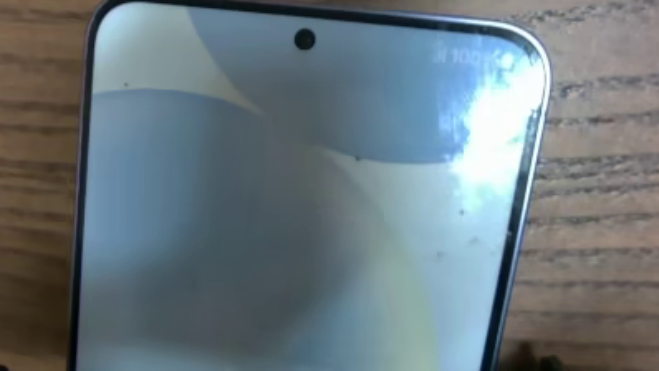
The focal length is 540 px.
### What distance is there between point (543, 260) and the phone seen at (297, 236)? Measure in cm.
4.5 cm

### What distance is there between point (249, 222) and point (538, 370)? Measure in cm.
5.9 cm

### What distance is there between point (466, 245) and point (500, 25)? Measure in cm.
3.5 cm

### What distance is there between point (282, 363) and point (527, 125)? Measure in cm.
5.7 cm

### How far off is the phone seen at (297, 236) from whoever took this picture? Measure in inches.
3.6 in

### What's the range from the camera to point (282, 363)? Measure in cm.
9.4 cm

